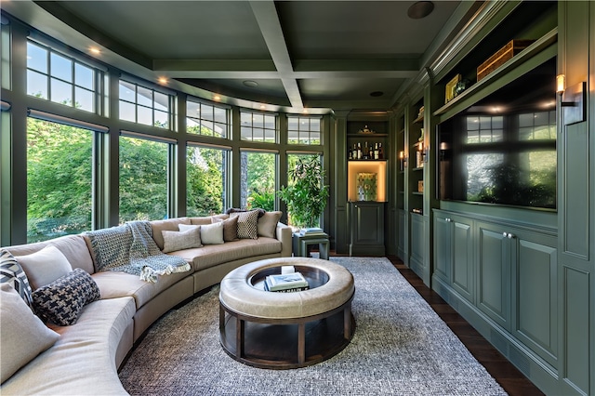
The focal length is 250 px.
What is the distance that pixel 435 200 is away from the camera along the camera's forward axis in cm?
330

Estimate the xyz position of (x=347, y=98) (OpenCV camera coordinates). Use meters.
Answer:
(0.95, -1.91, 4.78)

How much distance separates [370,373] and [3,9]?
14.0 ft

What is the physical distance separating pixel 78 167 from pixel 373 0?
3.67m

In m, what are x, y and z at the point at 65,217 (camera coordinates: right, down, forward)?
(-2.64, 0.23, 2.85)

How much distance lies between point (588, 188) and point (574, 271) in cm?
48

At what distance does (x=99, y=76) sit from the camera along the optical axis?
3160 millimetres

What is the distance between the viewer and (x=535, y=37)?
1930 mm

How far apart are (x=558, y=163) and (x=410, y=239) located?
278 cm

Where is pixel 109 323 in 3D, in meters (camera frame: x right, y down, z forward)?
(-1.19, 0.80, 1.58)

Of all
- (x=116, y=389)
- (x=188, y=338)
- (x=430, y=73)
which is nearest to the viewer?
(x=116, y=389)

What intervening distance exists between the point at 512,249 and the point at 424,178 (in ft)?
5.51

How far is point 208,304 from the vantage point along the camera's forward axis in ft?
9.18

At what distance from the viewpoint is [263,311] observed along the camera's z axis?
5.83ft

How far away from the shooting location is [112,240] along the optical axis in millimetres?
2627

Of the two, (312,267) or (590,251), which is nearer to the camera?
(590,251)

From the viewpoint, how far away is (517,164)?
1.86 metres

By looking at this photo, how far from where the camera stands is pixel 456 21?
93.7 inches

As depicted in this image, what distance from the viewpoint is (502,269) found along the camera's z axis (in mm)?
2021

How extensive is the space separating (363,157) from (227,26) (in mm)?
3374

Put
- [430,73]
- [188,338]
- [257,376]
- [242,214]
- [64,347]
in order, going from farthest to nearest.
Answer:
[242,214] > [430,73] > [188,338] > [257,376] > [64,347]

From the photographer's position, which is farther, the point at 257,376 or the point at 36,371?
the point at 257,376
